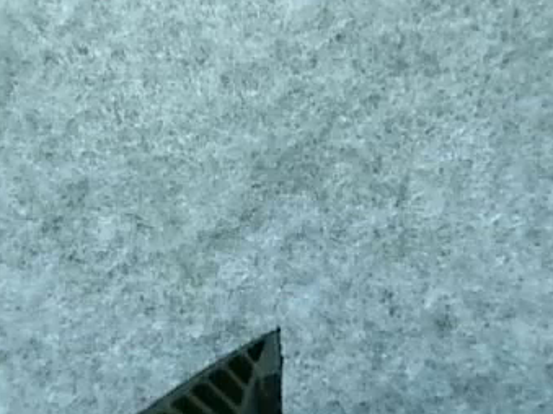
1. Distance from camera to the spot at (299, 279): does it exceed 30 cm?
No
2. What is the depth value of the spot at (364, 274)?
About 13.4 cm
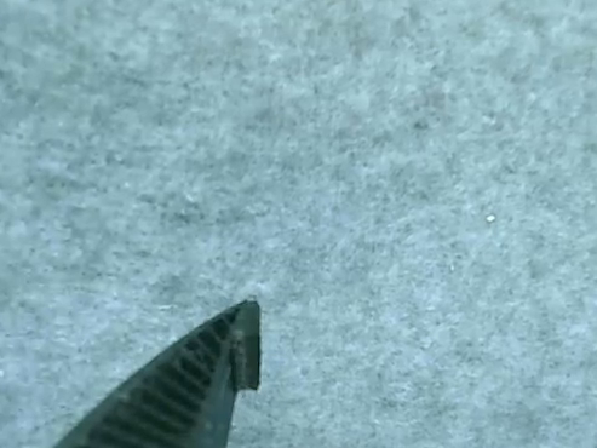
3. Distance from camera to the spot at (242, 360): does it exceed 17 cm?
No
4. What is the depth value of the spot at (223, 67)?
About 13.9 cm
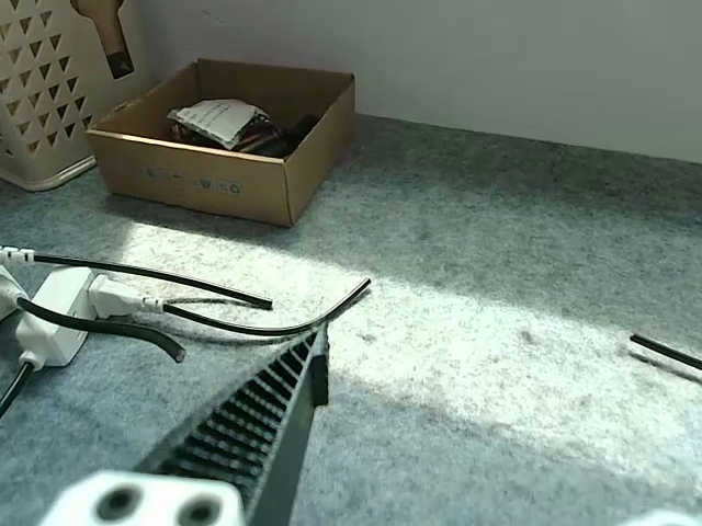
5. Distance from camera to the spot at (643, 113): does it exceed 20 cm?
Yes
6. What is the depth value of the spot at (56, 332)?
About 24.4 cm
